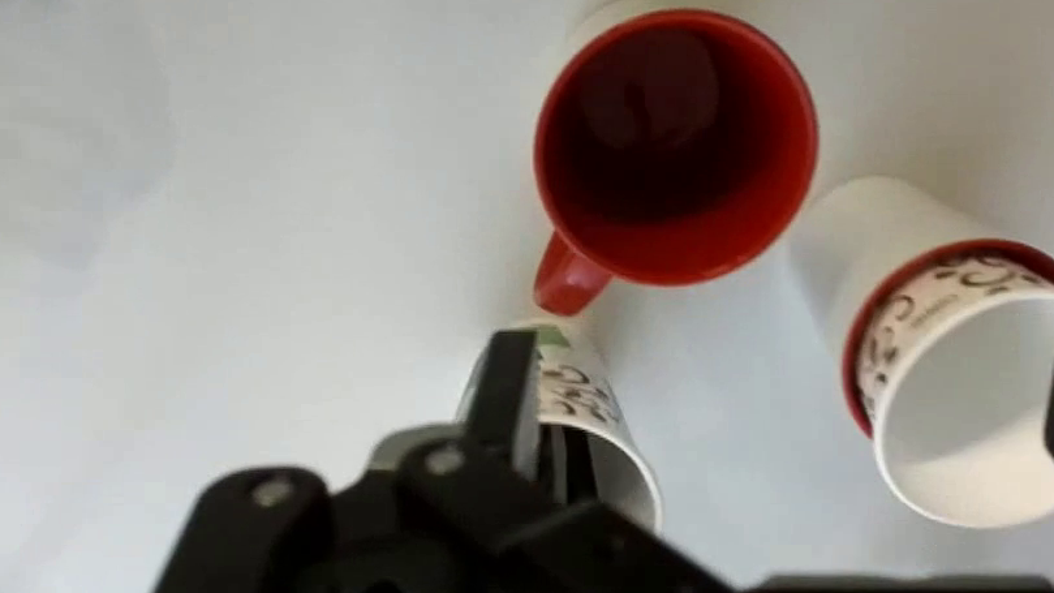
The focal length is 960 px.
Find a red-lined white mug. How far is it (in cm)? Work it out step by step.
Location: (947, 306)
Endpoints: (880, 472), (1000, 233)
Size in pixels = sqrt((1000 - 880)**2 + (472 - 233)**2) = 267 px
True size ~ 8.7 cm
Distance from the camera = focal length * true size / size in pixels = 960 * 8.7 / 267 = 31.3 cm
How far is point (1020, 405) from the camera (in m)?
0.33
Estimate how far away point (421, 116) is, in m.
0.39
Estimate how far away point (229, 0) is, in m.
0.37
